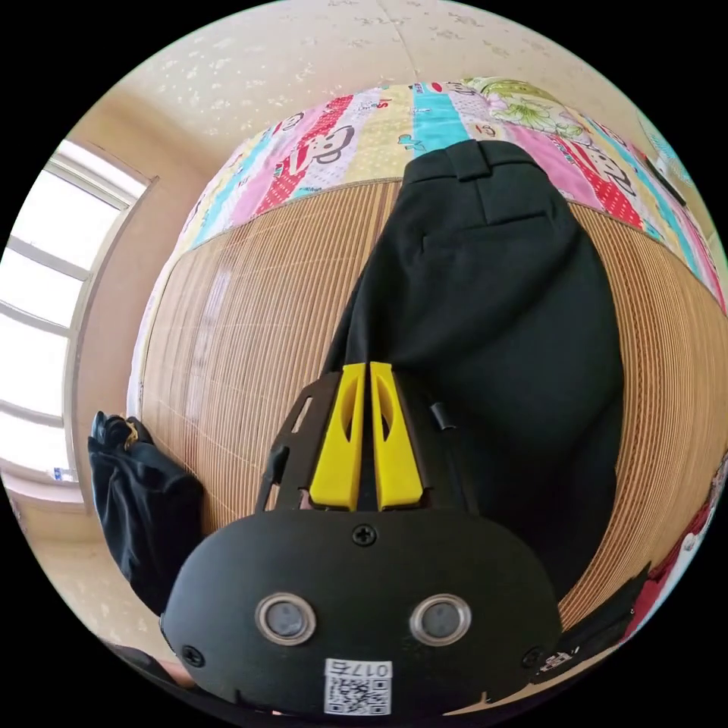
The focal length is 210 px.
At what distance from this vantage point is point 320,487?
6.1 cm

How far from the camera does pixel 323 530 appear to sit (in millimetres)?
45

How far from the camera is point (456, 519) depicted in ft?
0.151

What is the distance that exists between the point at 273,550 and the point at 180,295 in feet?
1.883

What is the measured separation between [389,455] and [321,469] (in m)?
0.024

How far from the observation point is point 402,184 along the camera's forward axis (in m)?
0.193

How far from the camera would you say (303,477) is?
0.208 feet

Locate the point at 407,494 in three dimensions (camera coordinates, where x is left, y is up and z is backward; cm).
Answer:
(-1.3, -3.8, -6.0)

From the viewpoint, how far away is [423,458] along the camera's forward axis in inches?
2.76

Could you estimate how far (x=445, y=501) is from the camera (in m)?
0.057

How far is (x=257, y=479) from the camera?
8.34 inches

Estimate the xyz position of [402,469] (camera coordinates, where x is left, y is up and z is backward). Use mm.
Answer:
(-12, -33, -68)

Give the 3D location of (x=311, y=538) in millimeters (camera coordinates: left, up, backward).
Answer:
(14, -42, -43)

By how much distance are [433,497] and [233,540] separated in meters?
0.059

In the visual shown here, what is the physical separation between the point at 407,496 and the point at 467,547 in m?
0.025

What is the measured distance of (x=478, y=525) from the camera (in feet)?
0.144
